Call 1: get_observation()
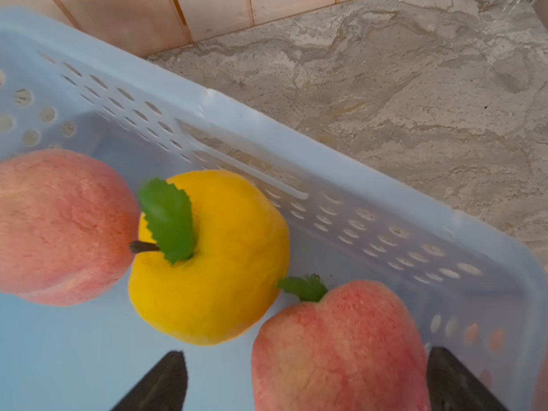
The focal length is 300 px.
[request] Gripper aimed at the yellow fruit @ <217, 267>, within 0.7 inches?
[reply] no
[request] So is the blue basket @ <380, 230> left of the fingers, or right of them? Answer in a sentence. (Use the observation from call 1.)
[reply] I'd say right.
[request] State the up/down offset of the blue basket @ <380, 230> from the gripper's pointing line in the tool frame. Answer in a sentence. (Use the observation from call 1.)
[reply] Moving 0.6 inches up aligns it.
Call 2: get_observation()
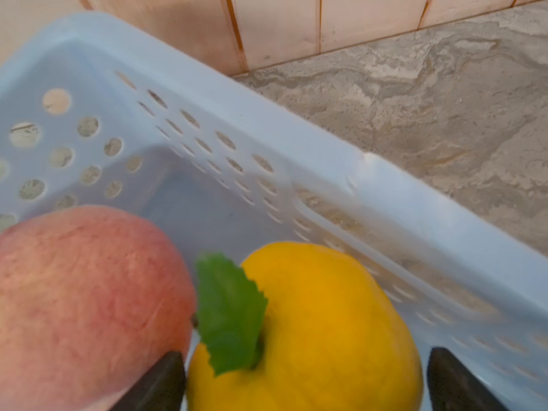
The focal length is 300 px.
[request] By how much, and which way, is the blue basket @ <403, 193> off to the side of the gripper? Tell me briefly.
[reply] About 0.9 inches right.
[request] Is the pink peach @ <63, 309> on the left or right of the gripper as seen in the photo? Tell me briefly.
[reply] Left, no doubt.
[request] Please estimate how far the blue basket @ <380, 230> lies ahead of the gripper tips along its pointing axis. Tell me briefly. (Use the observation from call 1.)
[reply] 2.0 inches or so.
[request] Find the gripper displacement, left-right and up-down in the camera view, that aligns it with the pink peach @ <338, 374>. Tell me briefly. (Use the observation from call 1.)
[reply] 0.5 inches right and 0.6 inches down, roughly.
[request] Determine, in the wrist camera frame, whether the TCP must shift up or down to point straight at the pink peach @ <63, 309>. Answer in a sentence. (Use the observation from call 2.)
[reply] Camera frame says up.
